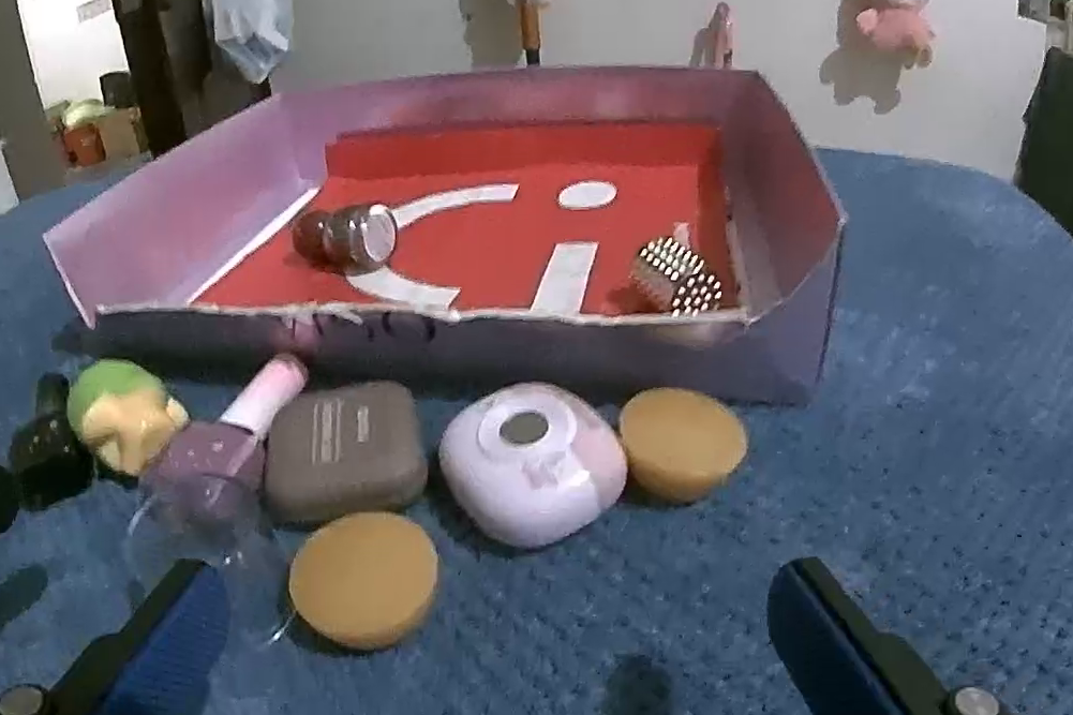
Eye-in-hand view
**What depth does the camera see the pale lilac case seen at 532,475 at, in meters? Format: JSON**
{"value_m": 0.164}

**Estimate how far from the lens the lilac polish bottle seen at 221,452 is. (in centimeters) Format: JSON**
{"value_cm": 18.9}

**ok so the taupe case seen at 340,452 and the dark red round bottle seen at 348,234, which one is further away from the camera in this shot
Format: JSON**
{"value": "dark red round bottle"}

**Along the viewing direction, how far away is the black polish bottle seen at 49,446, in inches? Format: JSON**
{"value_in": 7.9}

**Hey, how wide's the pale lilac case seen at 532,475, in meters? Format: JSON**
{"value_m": 0.046}

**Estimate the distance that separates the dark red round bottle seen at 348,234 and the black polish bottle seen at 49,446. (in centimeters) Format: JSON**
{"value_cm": 17.0}

